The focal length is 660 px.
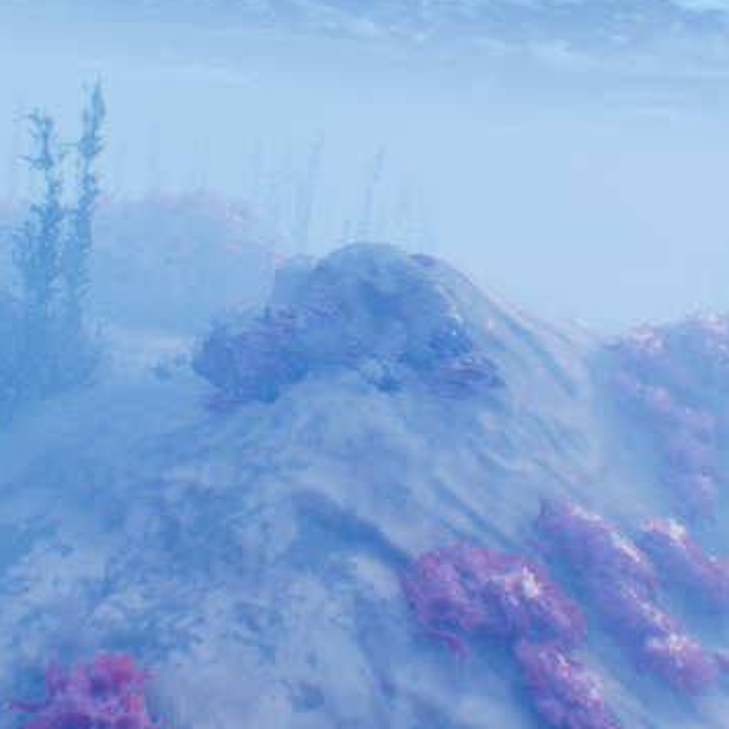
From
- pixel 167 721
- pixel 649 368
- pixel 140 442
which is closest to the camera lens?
pixel 167 721

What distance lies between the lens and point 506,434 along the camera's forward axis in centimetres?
1326

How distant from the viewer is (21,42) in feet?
147

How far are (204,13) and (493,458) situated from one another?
25.6 m

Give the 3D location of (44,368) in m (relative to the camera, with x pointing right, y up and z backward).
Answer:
(-8.19, -0.09, -16.01)

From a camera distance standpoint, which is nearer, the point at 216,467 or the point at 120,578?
the point at 120,578

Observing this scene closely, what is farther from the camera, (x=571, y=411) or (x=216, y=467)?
(x=571, y=411)

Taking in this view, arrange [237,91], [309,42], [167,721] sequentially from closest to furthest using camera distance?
[167,721], [309,42], [237,91]

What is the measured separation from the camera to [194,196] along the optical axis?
25.8m

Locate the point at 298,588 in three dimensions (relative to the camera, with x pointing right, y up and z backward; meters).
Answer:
(-1.01, -3.03, -9.82)

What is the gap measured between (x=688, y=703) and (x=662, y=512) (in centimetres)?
412

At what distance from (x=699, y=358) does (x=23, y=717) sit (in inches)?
611

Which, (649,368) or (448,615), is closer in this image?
(448,615)

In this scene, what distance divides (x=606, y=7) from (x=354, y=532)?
1918cm

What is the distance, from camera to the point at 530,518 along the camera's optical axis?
39.0 feet

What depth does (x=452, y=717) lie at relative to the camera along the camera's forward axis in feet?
28.6

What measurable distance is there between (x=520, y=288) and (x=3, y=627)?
4169 centimetres

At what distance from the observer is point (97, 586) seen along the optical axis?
1020cm

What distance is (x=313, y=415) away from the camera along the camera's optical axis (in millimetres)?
12457

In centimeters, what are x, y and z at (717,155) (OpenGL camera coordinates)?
(3338, 2063, -6579)

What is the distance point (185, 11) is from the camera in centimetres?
2795

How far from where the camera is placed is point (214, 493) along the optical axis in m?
11.4

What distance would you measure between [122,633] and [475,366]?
23.9ft
